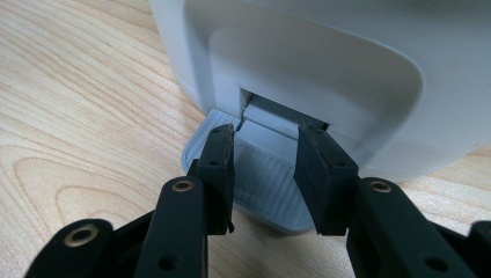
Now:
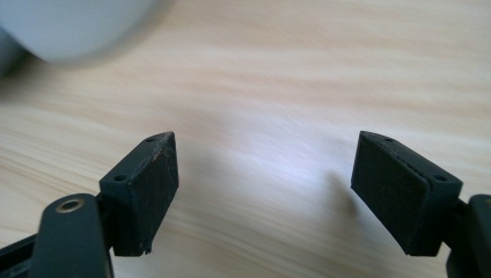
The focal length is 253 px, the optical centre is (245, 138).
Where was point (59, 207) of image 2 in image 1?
on the gripper
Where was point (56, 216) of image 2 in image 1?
on the gripper
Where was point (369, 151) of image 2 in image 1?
on the gripper
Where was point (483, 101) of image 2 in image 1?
out of view
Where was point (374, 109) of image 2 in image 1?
out of view
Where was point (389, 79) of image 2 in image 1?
out of view
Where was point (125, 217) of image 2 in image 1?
on the gripper
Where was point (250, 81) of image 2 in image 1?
out of view
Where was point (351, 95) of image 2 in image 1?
out of view
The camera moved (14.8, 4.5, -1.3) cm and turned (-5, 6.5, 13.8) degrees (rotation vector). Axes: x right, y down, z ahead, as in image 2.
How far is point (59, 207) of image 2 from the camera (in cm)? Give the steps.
Same point in image 1: it moves with the camera, so can't triangulate
Estimated depth ≈ 6.4 cm
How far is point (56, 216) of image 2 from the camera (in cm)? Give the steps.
Same point in image 1: it moves with the camera, so can't triangulate
Estimated depth ≈ 6.1 cm
